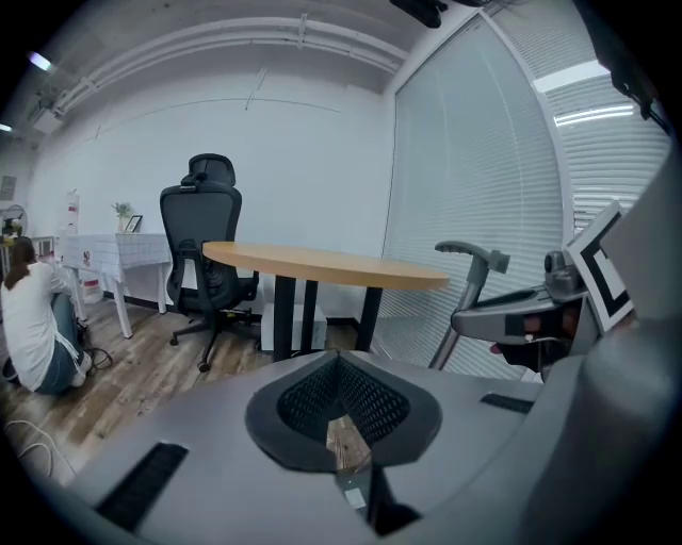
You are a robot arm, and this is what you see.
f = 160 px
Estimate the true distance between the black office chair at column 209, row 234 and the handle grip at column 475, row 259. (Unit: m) Just about 0.926 m.
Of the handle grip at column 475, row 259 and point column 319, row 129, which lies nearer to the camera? The handle grip at column 475, row 259 sits closer.
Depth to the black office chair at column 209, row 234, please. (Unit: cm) Somewhere near 63.5 cm.
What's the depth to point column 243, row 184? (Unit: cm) Estimated at 105.8 cm.
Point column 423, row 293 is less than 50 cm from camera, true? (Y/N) N
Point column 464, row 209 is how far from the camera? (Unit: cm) Looks like 56.3 cm.
